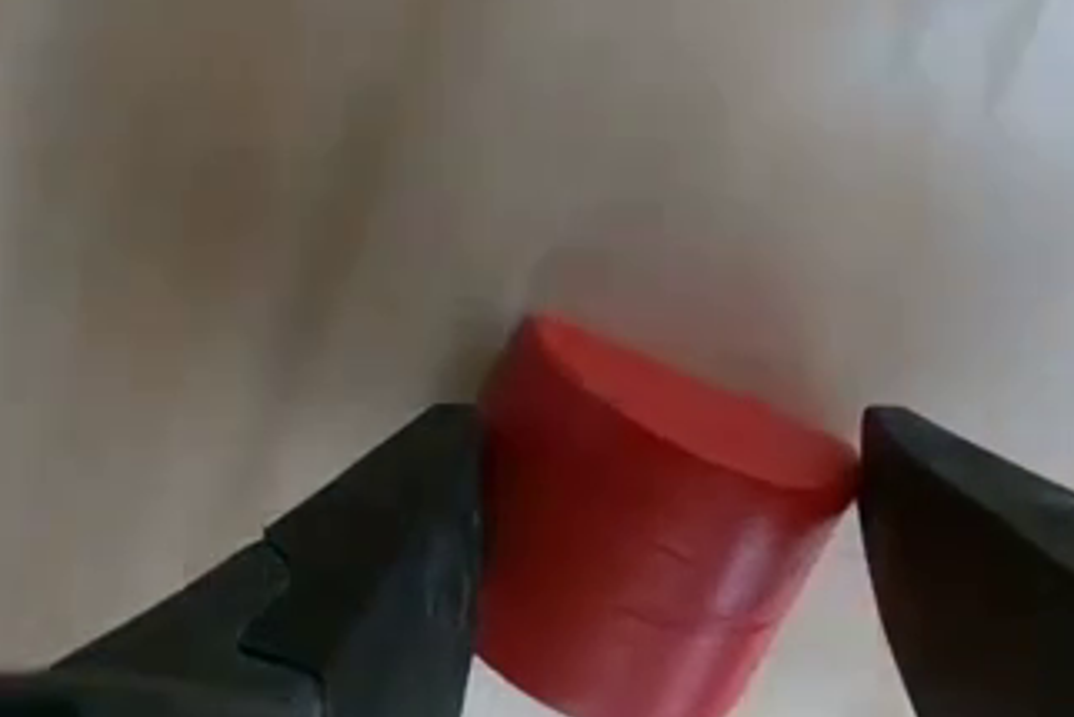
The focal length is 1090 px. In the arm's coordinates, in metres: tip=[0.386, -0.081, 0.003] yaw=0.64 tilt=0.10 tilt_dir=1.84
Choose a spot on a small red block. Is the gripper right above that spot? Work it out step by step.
Small red block: at (655, 555)
Where the gripper would land: (680, 446)
Offset right in the picture ≈ -0.004 m
Offset up in the picture ≈ -0.005 m
Picture right, in the arm's axes = (cos(yaw), sin(yaw)) = (cos(0.64), sin(0.64)) = (0.802, 0.597)
Picture up, in the arm's axes = (-sin(yaw), cos(yaw)) = (-0.597, 0.802)
Move = offset right · picture right + offset up · picture up = -0.004 · (0.802, 0.597) + (-0.005) · (-0.597, 0.802) = (0.000, -0.006) m
Goal = tip + move = (0.386, -0.081) + (0.000, -0.006) = (0.386, -0.087) m
Length of the move = √(0.000² + (-0.006)²) = 0.006 m
Lined up (within 0.02 m)? 0.006 < 0.02, so yes
